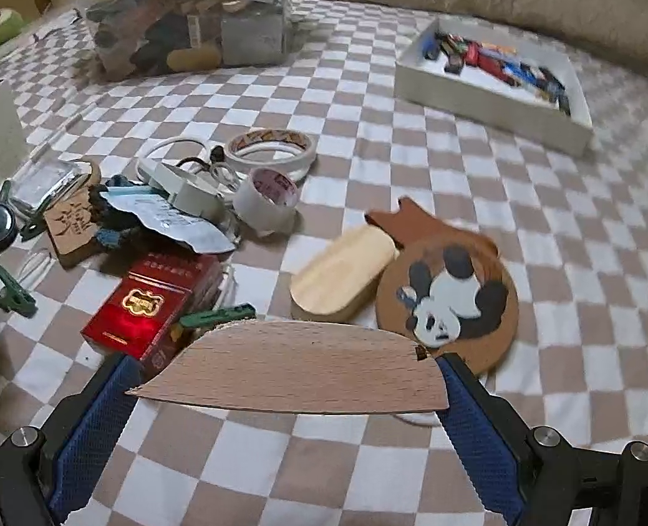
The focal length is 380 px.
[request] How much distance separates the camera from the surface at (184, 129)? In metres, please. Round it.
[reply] The surface at (184, 129) sits about 0.41 metres away.
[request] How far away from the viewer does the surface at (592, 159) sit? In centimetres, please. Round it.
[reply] The camera is 40 centimetres from the surface at (592, 159).
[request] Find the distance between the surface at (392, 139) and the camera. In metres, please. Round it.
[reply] Somewhere near 0.40 metres.
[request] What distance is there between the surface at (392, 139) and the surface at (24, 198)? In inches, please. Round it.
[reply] Roughly 16 inches in a straight line.
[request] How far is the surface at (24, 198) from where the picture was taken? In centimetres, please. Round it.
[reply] Estimated at 30 centimetres.
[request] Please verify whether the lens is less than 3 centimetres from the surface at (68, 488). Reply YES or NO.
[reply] NO
